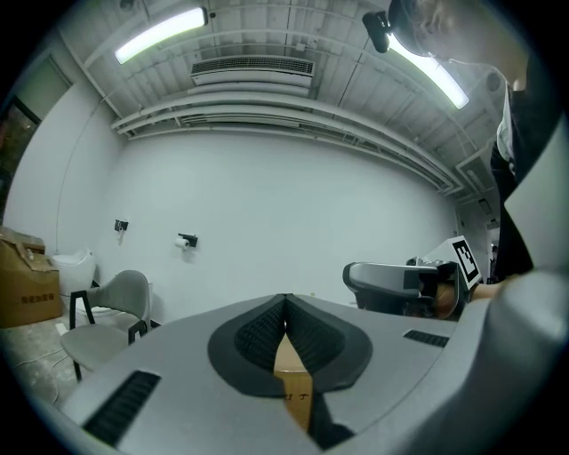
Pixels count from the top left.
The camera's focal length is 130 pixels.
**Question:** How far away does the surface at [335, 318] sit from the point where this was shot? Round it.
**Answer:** 3 inches

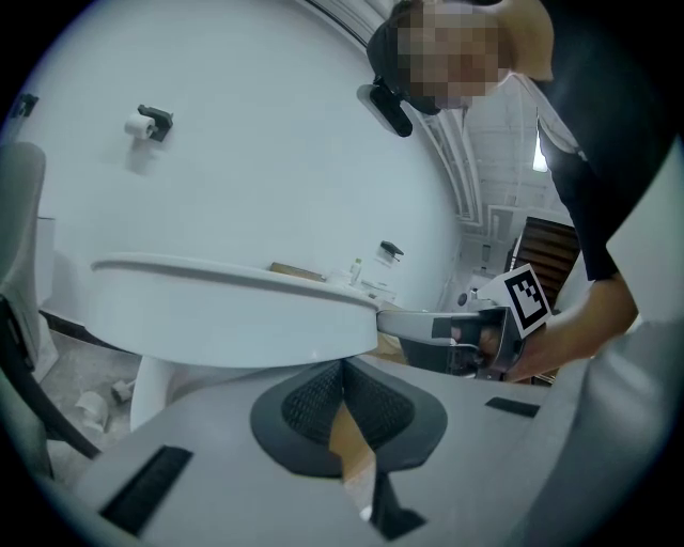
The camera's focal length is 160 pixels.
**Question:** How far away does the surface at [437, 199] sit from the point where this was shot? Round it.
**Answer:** 78 inches

